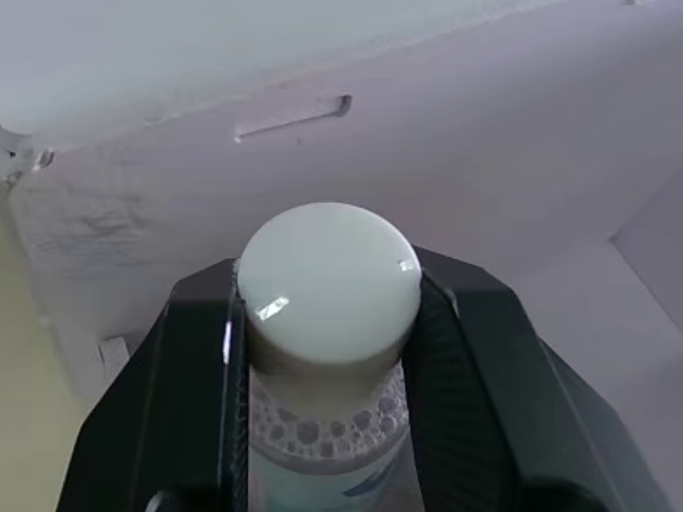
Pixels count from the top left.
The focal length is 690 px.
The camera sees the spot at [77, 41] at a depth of 10.5 centimetres.
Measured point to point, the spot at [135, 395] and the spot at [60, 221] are 5.0 centimetres apart.
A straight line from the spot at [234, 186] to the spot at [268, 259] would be 3.1 centimetres long.
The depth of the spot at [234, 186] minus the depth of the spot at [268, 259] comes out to 2.7 centimetres.
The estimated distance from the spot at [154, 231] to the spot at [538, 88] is 7.9 centimetres.
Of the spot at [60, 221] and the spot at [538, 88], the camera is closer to the spot at [60, 221].
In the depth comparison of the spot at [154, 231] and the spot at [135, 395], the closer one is the spot at [135, 395].
